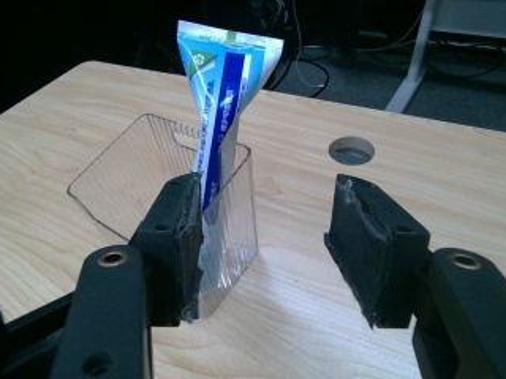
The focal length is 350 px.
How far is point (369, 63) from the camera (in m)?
1.71
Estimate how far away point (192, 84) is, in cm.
19.4
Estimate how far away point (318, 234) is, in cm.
31.4
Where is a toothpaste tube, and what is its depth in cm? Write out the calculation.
Pixel: (230, 59)
Edges: (202, 181), (231, 32)
Apparent span = sqrt((231 - 202)^2 + (181 - 32)^2) = 152 px
Actual span ≈ 8.5 cm
Depth = focal length * actual span / apparent span = 350 * 8.5 / 152 = 19.6 cm
